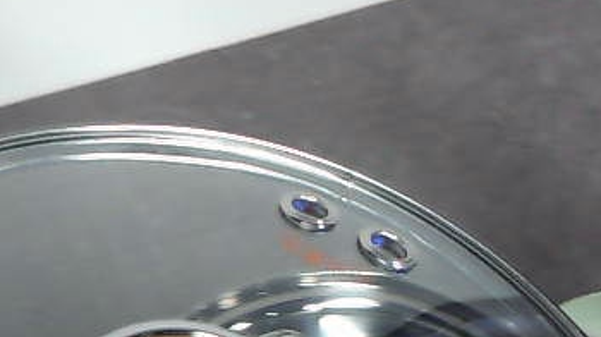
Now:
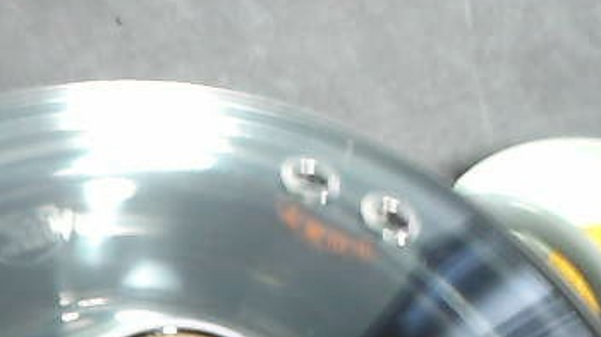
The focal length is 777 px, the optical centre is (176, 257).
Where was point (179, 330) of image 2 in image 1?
moved
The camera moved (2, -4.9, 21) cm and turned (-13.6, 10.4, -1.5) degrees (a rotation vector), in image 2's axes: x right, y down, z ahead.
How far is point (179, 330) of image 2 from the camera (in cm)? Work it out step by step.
Match in image 1: it moved, so can't triangulate
Depth ≈ 11.6 cm
